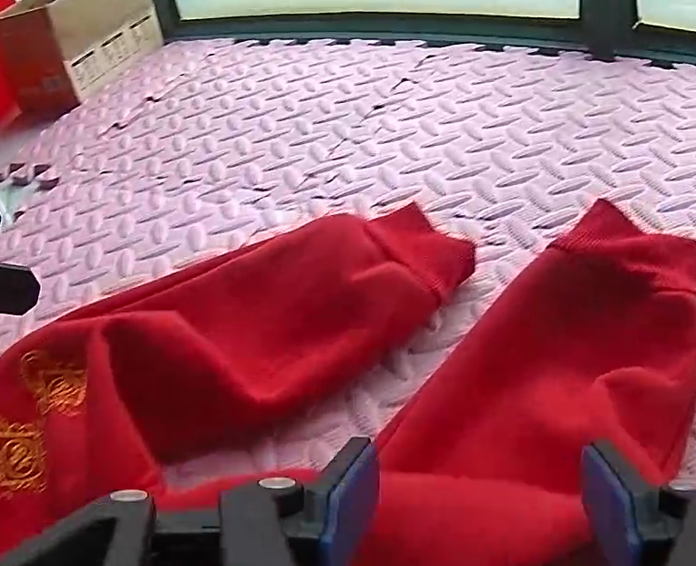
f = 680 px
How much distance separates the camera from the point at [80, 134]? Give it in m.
About 0.689 m.
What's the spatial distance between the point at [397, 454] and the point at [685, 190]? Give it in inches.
About 10.7 in.
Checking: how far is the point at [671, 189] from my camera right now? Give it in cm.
About 40.9 cm.
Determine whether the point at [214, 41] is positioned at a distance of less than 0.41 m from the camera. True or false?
False.
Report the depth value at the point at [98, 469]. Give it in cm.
About 28.4 cm.
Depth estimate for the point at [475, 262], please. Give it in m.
About 0.374 m.
